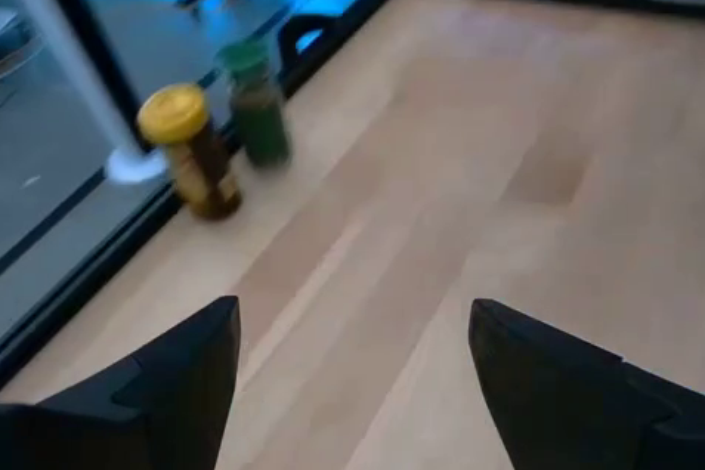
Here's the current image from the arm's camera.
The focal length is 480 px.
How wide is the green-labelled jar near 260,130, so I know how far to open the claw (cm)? about 4.5 cm
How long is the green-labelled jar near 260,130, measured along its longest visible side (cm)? about 11.1 cm
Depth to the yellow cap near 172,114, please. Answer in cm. about 34.5 cm
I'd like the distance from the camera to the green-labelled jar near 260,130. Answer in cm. about 41.5 cm
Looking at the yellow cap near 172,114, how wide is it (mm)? about 51 mm
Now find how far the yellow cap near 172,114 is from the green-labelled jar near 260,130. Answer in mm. about 91 mm
